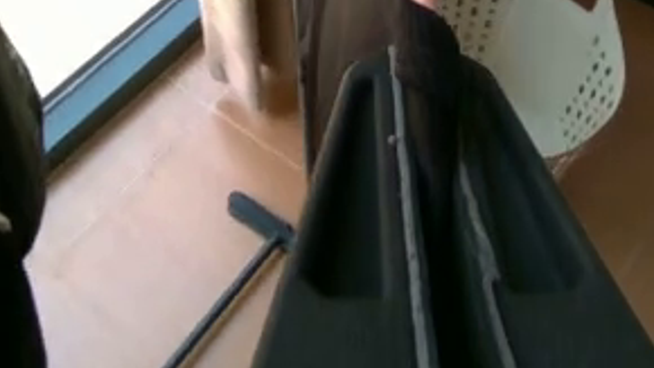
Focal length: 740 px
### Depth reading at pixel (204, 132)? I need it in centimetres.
About 149 cm from the camera.

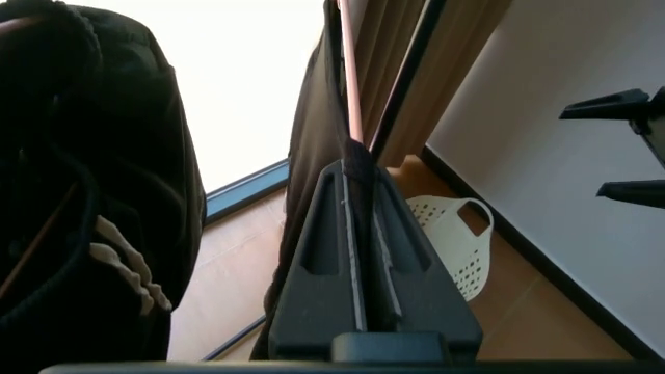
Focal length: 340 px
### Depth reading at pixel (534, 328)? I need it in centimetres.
About 131 cm from the camera.

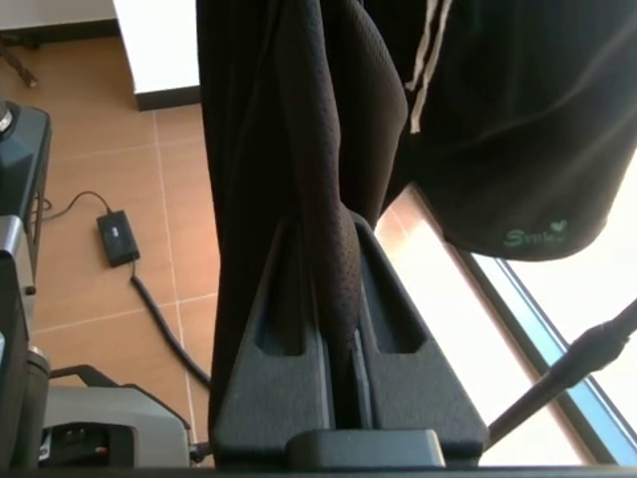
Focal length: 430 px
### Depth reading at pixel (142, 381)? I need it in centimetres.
About 113 cm from the camera.

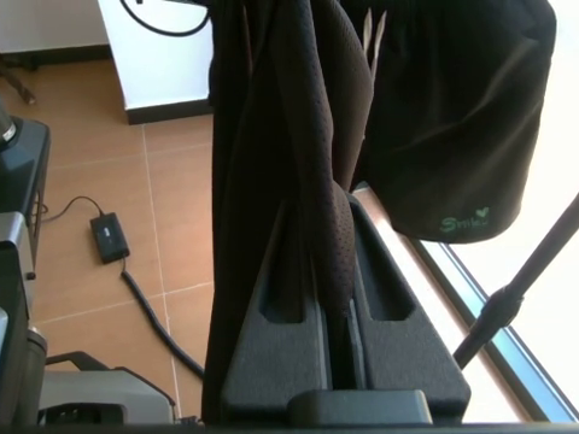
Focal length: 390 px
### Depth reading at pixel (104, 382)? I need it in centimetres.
About 88 cm from the camera.

